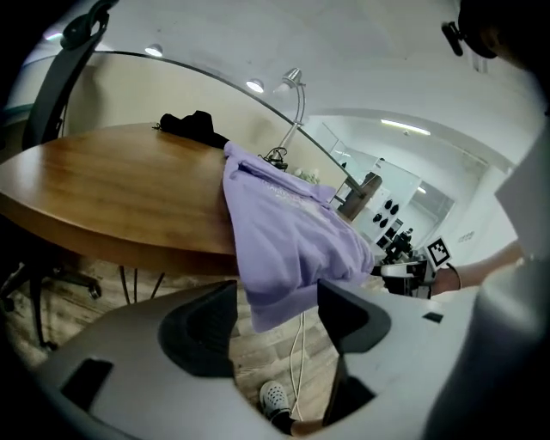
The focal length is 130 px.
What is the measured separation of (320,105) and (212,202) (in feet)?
10.939

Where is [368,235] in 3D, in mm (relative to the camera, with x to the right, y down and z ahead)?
(2220, 427, 2822)

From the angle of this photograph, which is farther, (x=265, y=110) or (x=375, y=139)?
(x=375, y=139)

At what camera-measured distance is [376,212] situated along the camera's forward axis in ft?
8.977

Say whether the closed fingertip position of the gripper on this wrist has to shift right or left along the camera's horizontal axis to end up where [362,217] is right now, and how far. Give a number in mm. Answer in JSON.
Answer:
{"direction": "right", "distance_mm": 2159}

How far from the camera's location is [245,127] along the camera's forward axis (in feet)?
1.664

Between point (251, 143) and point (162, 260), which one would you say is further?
point (251, 143)

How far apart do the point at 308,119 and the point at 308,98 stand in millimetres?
530

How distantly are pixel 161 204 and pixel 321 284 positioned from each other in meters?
0.140

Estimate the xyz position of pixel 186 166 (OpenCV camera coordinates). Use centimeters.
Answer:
(-13.5, -7.6, 15.9)

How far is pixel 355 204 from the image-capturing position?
1.385 metres

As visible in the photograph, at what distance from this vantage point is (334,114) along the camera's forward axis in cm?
206.7

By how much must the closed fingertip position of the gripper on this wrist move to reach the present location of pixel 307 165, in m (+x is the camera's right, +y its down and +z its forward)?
(0.168, -0.373, 0.638)

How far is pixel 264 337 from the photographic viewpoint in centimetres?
63.3

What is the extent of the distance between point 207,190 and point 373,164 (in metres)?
4.212

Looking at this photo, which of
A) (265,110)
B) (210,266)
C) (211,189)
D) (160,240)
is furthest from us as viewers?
(265,110)

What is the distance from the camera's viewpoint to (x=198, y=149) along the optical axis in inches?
10.74

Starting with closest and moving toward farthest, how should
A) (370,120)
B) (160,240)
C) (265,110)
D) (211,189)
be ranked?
(160,240)
(211,189)
(265,110)
(370,120)

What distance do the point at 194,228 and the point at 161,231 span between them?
0.036m

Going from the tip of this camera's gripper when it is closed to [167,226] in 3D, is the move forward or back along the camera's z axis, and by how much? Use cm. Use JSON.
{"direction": "back", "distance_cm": 3.3}

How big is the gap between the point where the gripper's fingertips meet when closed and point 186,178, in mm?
150

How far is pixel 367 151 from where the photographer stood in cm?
308.1

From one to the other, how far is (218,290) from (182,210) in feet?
0.291

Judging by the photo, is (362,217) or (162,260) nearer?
(162,260)

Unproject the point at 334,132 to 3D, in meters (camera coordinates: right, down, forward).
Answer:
(1.657, -2.509, 3.242)

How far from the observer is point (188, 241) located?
80 millimetres

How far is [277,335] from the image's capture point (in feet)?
2.210
